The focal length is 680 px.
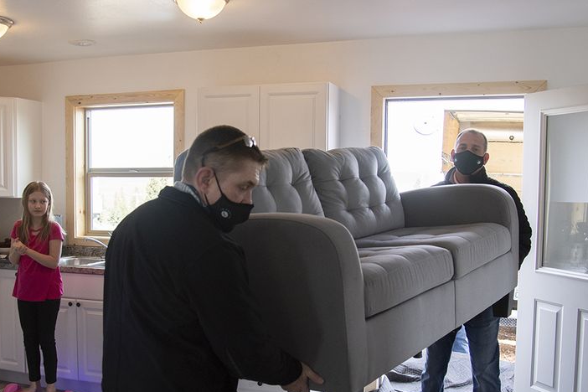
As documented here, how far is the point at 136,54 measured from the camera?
532 cm

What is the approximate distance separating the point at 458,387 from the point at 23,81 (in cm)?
427

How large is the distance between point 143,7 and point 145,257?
2682 millimetres

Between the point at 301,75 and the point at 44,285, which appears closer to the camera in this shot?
the point at 44,285

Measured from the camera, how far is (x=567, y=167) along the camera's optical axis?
409 cm

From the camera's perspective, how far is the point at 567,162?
409 cm

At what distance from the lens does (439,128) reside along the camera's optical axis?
231 inches

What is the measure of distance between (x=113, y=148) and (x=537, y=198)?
128 inches

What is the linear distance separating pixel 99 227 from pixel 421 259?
403 cm

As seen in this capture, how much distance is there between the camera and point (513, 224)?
10.2 feet

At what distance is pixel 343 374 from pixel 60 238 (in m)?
2.96

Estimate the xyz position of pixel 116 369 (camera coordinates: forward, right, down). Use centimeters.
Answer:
(162, -43, 42)

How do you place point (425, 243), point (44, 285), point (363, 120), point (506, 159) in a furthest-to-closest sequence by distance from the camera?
point (506, 159) > point (363, 120) > point (44, 285) > point (425, 243)

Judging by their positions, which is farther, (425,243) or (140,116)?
(140,116)

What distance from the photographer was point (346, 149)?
2.75 metres

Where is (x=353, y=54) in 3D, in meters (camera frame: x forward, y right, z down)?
(4.82, 0.41, -0.98)

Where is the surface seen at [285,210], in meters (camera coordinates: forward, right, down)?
(2.14, -0.03, 0.05)

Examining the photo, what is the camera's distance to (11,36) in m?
4.61

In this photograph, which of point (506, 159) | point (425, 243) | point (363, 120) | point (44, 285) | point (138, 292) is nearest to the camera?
point (138, 292)

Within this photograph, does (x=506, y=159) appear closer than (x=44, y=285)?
No

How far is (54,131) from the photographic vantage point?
556 centimetres

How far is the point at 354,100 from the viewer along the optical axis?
4.84 metres

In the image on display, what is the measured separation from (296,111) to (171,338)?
128 inches
